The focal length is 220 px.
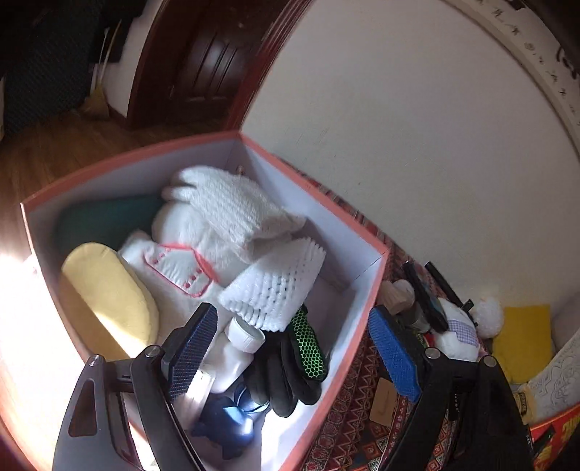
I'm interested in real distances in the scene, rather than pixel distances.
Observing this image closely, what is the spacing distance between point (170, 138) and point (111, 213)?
1.233 meters

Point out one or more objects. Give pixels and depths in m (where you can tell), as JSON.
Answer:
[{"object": "pink-rimmed box", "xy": [366, 261], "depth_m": 0.258}, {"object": "white knitted glove", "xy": [232, 203]}, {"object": "yellow cushion", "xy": [109, 290]}, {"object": "white bottle", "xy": [236, 355], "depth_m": 0.162}, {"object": "black-and-green glove", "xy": [301, 359]}]

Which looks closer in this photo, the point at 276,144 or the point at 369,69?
the point at 369,69

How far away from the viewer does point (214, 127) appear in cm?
144.1

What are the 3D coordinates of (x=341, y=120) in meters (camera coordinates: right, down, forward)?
(0.151, -0.355, 0.561)

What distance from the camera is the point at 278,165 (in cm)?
27.9

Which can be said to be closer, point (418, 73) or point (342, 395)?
point (342, 395)

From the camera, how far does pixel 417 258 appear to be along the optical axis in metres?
0.651

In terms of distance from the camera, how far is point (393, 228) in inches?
25.46

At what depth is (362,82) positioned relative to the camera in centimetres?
47.8

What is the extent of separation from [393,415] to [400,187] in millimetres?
572

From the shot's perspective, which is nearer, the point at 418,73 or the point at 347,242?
the point at 347,242

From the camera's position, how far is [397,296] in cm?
35.8

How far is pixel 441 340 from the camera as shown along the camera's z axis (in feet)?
1.136

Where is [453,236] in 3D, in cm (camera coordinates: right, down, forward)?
(51.3, -2.4, 56.2)

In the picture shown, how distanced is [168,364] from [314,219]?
0.239m

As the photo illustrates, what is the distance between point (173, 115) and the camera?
1188mm

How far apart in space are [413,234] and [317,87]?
1.756 feet
